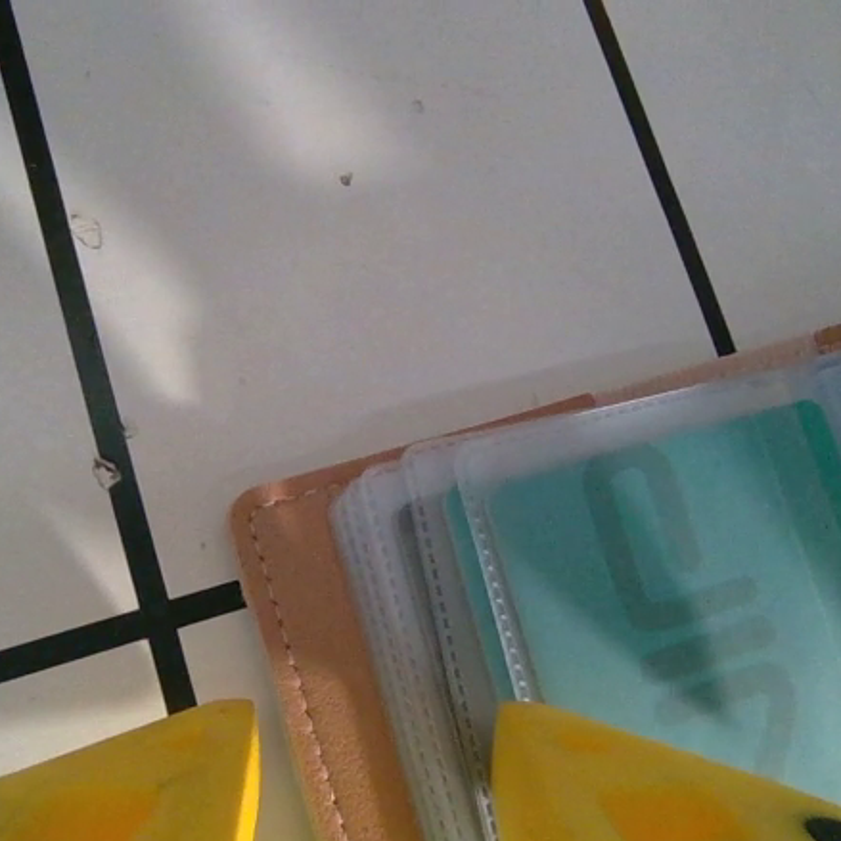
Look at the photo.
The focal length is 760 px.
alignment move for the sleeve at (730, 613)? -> Go 5.0cm right and 0.7cm up.
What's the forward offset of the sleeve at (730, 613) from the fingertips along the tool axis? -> Close to 1.7cm.
